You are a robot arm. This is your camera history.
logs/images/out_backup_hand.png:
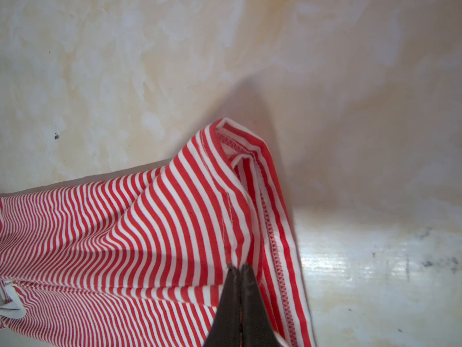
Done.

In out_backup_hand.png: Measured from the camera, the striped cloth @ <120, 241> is 19.1 cm away.
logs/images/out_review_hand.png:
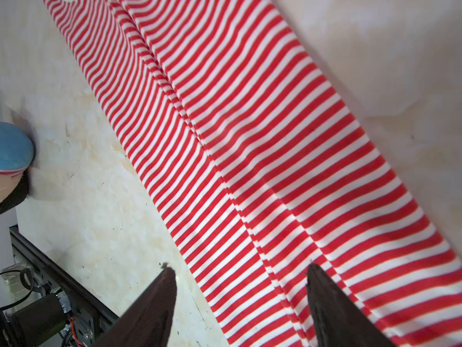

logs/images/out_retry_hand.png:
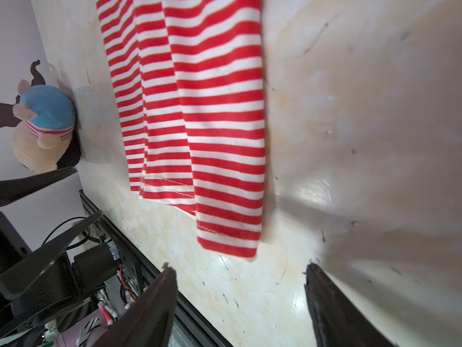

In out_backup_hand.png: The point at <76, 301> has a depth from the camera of 25.2 cm.
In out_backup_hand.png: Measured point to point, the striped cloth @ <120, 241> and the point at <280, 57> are 19.6 cm apart.
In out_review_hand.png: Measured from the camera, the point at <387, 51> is 10.3 cm away.
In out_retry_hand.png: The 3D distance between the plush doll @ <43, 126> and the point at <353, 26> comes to 48.1 cm.
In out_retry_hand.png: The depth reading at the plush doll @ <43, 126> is 36.4 cm.
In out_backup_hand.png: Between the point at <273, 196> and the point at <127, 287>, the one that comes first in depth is the point at <273, 196>.
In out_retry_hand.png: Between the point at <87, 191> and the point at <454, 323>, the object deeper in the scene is the point at <87, 191>.
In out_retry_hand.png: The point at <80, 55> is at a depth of 30.2 cm.
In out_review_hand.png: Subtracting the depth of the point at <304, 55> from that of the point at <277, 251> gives 3.1 cm.
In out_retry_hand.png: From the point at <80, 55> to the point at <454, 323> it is 44.5 cm.
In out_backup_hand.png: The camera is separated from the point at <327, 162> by 10.6 cm.
